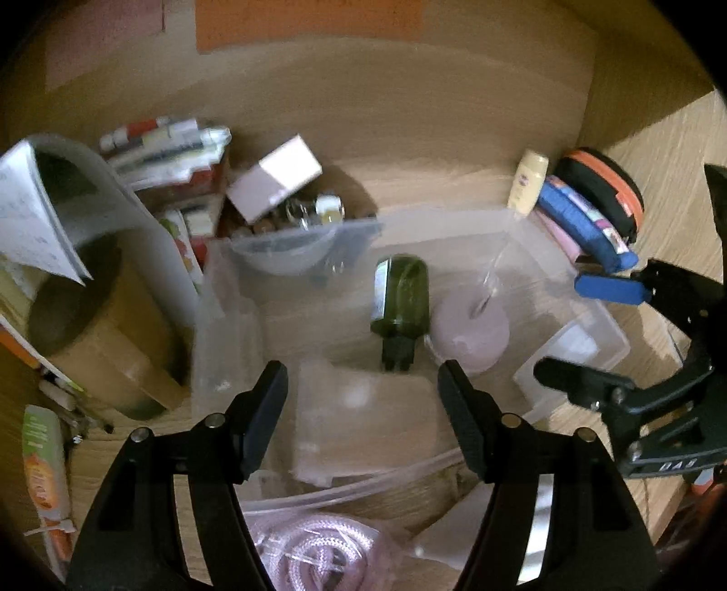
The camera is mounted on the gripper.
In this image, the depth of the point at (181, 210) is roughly 14.7 centimeters.
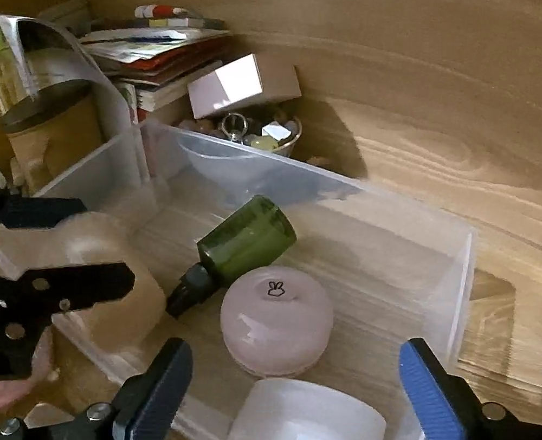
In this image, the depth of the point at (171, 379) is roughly 8.6 centimeters.
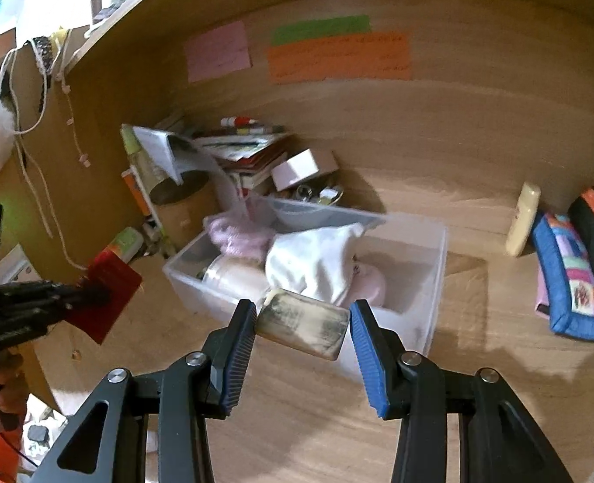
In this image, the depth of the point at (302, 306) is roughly 11.8 centimeters.
